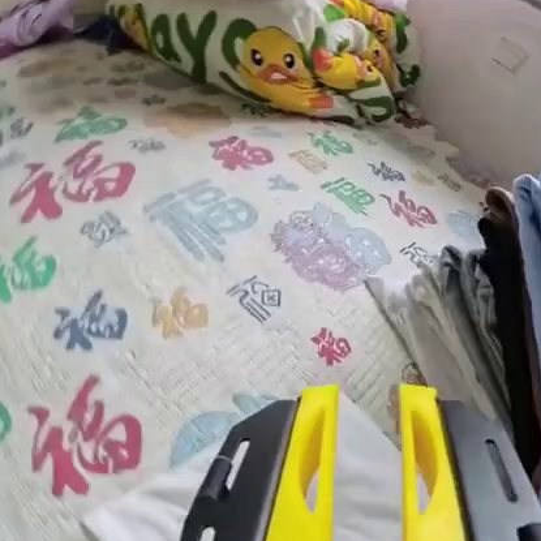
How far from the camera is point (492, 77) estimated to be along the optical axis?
91.0 centimetres

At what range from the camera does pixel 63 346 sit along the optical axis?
1.195ft

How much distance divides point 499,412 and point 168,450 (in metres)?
0.365

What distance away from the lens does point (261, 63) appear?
0.756m

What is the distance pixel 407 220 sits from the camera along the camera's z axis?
2.179 feet

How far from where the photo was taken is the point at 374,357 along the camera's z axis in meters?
0.414

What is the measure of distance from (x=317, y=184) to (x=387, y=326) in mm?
331

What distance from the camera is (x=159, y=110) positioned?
813mm

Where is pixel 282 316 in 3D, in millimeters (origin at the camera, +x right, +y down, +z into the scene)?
(14, 54, 437)

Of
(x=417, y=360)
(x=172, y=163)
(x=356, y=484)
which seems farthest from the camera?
(x=172, y=163)

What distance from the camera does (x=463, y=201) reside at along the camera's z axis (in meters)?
0.808

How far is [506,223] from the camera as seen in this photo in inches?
13.43

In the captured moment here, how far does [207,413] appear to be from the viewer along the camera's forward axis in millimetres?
337

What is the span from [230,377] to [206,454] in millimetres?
85

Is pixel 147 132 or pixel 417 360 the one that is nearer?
pixel 417 360

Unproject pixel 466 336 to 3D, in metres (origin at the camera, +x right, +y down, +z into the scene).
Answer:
(0.234, 0.072, 0.392)

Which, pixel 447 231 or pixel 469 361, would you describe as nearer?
pixel 469 361

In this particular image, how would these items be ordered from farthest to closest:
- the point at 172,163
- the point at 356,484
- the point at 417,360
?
1. the point at 172,163
2. the point at 417,360
3. the point at 356,484

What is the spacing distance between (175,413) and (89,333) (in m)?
0.136

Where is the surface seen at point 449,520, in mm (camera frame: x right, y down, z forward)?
(35, 51, 56)

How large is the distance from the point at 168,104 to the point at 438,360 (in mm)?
801

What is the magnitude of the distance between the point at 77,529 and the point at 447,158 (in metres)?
1.119
